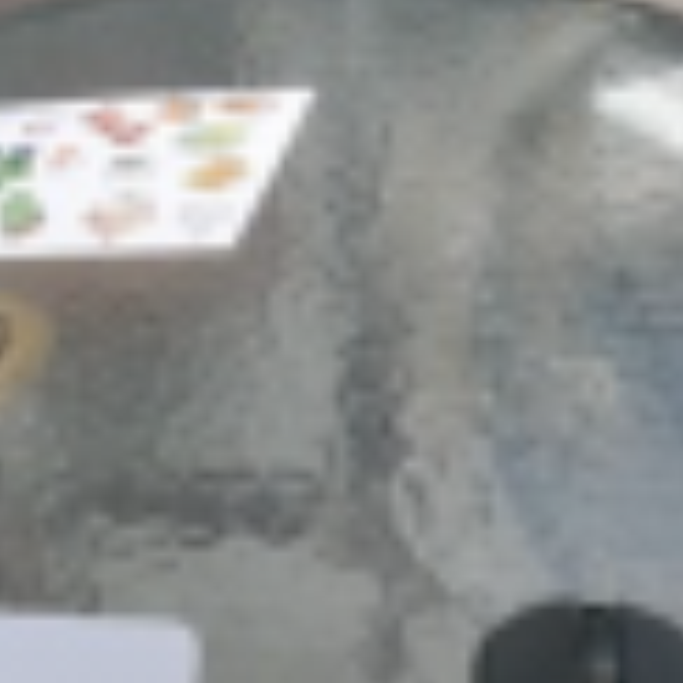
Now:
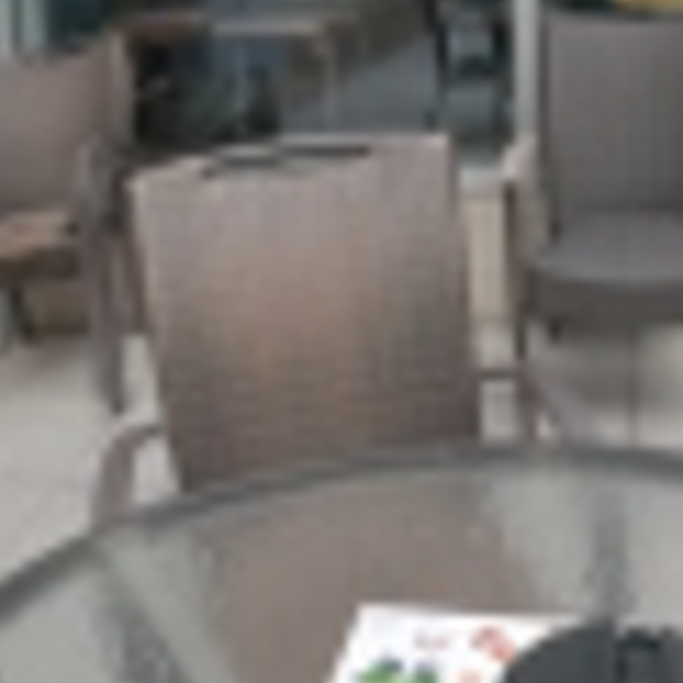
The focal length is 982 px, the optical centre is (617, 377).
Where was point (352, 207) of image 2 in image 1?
out of view
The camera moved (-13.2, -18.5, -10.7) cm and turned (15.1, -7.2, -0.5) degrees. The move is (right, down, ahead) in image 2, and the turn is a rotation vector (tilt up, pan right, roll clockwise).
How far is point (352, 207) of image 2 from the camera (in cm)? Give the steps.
Same point in image 1: out of view, so can't triangulate
Depth ≈ 139.5 cm
